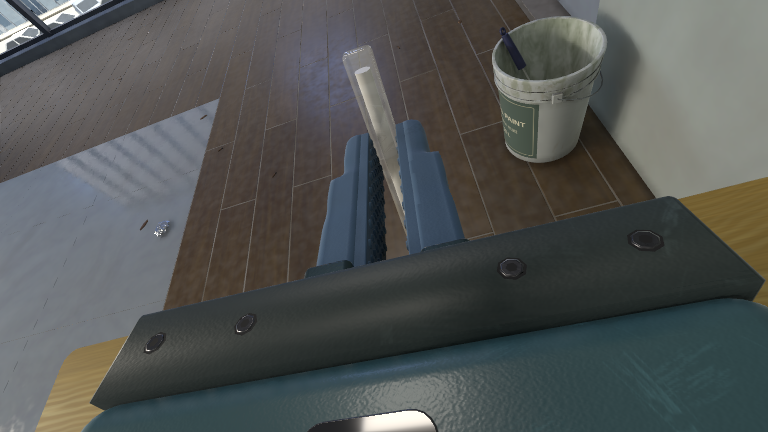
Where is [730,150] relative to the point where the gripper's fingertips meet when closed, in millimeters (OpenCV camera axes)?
(772, -117, 632)

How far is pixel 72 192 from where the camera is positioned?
2339mm

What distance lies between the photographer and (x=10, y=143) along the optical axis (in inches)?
125.90

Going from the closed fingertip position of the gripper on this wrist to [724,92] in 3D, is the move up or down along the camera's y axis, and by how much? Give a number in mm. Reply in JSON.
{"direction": "up", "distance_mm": 238}

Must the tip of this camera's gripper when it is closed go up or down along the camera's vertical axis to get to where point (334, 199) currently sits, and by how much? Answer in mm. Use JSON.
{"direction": "down", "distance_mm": 24}

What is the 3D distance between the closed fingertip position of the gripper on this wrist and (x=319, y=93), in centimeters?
204.8

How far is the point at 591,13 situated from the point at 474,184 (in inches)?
36.86

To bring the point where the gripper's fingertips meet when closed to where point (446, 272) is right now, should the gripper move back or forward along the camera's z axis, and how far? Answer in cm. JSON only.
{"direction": "back", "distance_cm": 8.8}

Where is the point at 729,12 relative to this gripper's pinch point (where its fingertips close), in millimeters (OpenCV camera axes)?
(682, -374, 543)

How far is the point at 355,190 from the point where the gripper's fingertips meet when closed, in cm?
4.4

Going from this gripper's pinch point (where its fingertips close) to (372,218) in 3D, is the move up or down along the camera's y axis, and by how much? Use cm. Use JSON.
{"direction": "down", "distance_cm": 3.0}

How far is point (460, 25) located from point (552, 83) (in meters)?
1.188

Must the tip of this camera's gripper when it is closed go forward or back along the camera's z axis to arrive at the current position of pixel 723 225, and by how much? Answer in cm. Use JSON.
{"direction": "forward", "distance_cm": 18.6}

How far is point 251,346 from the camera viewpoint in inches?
2.48

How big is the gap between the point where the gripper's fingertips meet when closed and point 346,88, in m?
1.971

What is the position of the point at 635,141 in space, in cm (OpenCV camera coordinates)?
(82.1, -24.3, 114.1)

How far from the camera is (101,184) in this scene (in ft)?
7.460

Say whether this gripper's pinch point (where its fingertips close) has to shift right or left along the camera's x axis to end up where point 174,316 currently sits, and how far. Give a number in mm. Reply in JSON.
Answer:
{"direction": "left", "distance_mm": 47}

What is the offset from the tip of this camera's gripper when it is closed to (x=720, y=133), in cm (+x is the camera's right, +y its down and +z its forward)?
(76.4, -15.9, 64.6)

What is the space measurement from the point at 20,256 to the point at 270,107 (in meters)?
1.759
